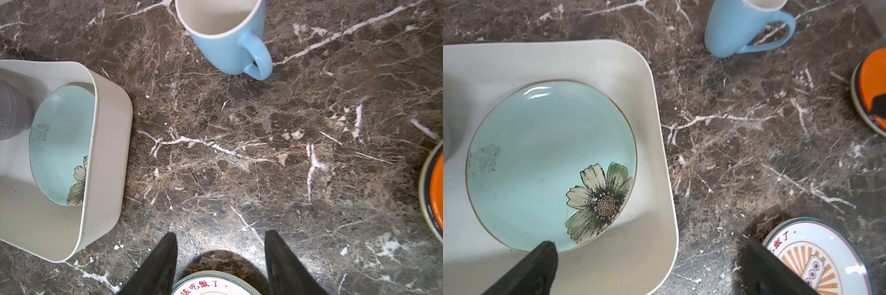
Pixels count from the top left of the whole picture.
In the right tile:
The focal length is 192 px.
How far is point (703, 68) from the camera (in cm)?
32.6
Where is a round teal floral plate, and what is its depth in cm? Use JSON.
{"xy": [544, 163], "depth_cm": 25.6}
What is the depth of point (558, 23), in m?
0.30
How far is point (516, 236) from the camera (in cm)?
22.7
